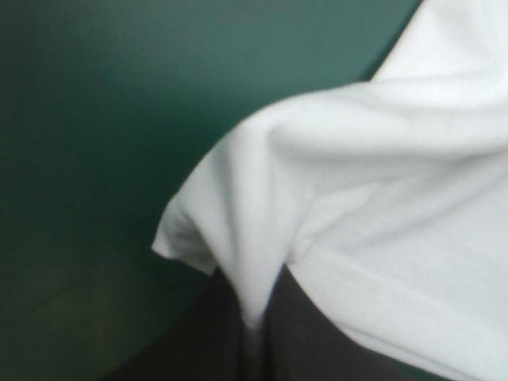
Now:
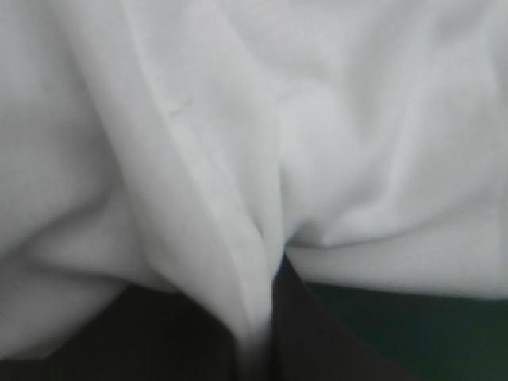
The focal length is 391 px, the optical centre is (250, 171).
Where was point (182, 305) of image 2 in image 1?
on the gripper
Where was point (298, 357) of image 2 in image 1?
on the gripper
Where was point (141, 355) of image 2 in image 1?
on the gripper
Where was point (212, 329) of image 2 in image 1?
on the gripper
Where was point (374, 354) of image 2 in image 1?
on the gripper
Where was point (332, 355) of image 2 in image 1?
on the gripper
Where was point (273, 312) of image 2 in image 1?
on the gripper
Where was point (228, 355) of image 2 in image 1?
on the gripper
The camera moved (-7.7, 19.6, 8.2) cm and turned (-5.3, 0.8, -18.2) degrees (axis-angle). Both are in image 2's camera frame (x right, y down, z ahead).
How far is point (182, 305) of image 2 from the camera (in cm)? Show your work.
In image 1: it moves with the camera, so can't triangulate
Depth ≈ 8.5 cm
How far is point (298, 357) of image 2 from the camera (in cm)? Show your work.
In image 1: it moves with the camera, so can't triangulate
Depth ≈ 6.5 cm
